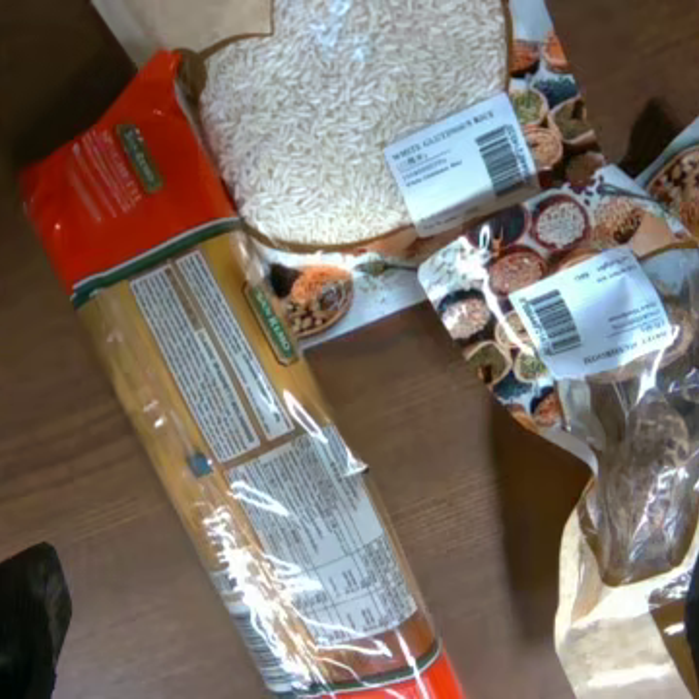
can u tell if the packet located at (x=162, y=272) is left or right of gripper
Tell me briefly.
Left, no doubt.
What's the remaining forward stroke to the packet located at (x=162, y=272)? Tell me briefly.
About 141 millimetres, forward only.
